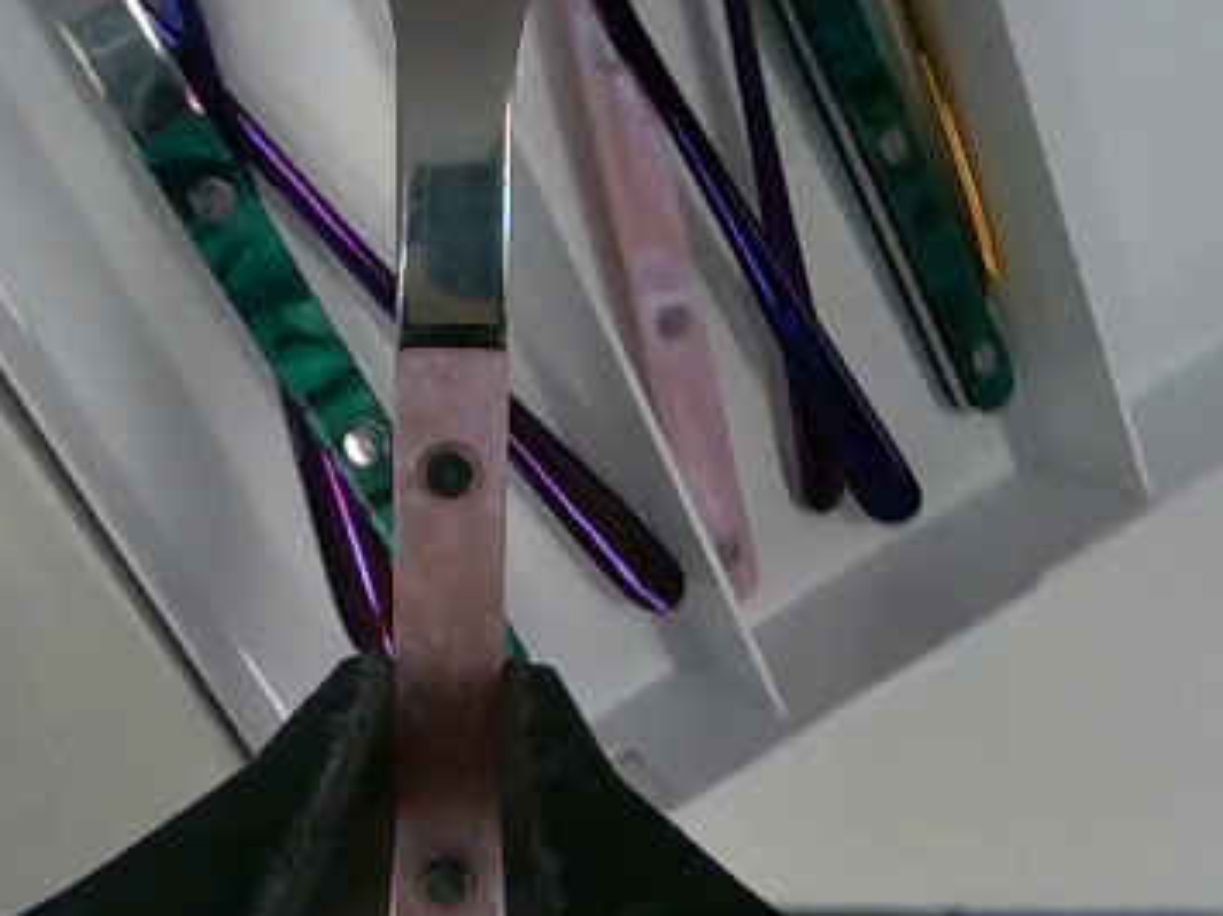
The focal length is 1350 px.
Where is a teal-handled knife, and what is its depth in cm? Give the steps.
Pixel: (883, 139)
Opposite edges: (800, 71), (880, 39)
Span in the image = √((880 - 800)² + (71 - 39)²) = 86 px
True span ≈ 1.4 cm
Depth = focal length · true span / span in the image = 1350 · 1.4 / 86 = 22.0 cm
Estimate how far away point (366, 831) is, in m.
0.115
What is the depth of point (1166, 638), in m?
0.300
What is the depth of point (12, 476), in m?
0.223
